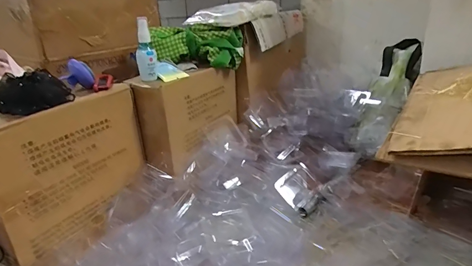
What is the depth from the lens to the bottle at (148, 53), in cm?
65.8
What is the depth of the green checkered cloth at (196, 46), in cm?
78.3
